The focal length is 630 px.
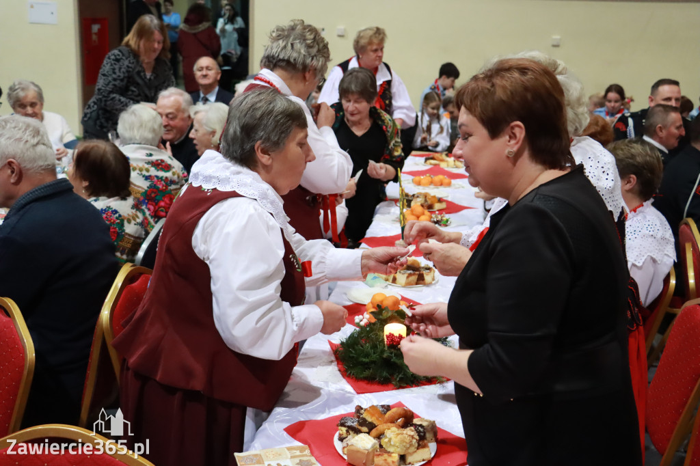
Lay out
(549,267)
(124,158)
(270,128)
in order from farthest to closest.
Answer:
(124,158)
(270,128)
(549,267)

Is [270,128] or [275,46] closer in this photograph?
[270,128]

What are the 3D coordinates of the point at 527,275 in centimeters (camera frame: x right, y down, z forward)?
(30, 7, 106)

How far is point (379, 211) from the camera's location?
4016 mm

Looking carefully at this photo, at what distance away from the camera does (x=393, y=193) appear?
14.9 ft

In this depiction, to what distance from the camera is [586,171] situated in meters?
1.94

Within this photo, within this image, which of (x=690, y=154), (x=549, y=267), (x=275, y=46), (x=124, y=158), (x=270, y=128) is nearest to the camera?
(x=549, y=267)

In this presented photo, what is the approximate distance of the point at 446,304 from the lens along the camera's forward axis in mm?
1635

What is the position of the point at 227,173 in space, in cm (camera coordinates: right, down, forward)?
(-32, -15, 163)

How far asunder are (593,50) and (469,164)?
946 centimetres

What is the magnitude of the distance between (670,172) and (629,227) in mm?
1126

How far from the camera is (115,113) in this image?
5250 mm

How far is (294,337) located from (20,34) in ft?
30.0

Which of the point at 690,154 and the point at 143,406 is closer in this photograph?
the point at 143,406

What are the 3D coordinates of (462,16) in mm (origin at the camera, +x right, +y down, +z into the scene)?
(1728, -3334, 9734)

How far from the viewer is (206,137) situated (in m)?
4.10

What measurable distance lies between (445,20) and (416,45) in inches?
22.5

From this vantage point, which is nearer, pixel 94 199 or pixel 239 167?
pixel 239 167

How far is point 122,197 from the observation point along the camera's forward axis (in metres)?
3.14

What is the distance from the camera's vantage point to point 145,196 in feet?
11.2

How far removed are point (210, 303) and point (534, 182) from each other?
88 cm

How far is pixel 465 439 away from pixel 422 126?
22.9 feet

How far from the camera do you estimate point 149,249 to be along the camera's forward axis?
2.94 m
